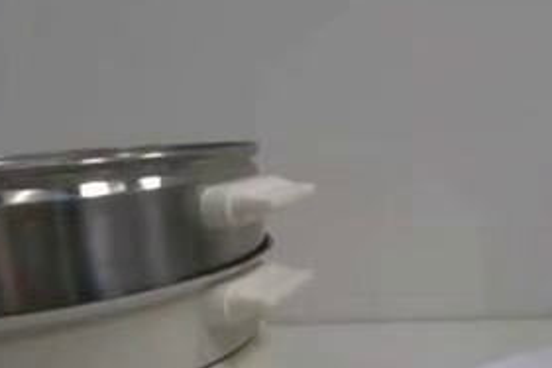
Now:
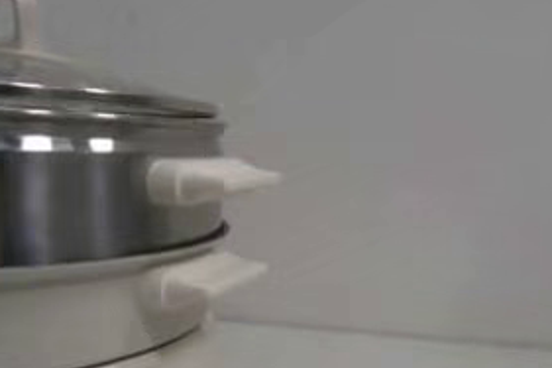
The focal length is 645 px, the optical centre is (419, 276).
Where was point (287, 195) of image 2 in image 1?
[313, 196]
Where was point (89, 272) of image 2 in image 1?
[157, 298]
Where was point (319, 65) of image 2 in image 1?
[328, 68]
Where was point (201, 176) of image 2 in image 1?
[247, 197]
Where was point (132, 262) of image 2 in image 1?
[195, 284]
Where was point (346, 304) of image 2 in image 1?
[382, 293]
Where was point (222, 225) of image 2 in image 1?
[266, 238]
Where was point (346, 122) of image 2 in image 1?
[361, 119]
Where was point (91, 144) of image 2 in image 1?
[142, 183]
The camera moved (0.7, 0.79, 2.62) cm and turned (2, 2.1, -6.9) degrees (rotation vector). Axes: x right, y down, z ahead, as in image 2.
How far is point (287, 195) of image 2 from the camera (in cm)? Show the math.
In image 1: (313, 196)
Lens distortion: small
With the camera's turn undone = (313, 196) rotated by (-2, -2.1, 6.9) degrees = (298, 205)
Disparity in x = 298 - 287 = 11 px
Pixels from centre = 298 - 419 = -121 px
Depth = (focal length × move right - pixels from centre × move ahead) / disparity = (645 × 0.7 - (-121) × 2.62) / 11 = (451.5 - (-317.02)) / 11 = 768.52 / 11 = 69.9 cm
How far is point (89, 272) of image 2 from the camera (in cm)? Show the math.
In image 1: (157, 298)
Lens distortion: small
With the camera's turn undone = (157, 298) rotated by (-2, -2.1, 6.9) degrees = (127, 287)
Disparity in x = 127 - 89 = 38 px
Pixels from centre = 127 - 419 = -292 px
Depth = (focal length × move right - pixels from centre × move ahead) / disparity = (645 × 0.7 - (-292) × 2.62) / 38 = (451.5 - (-765.04)) / 38 = 1216.54 / 38 = 32.0 cm
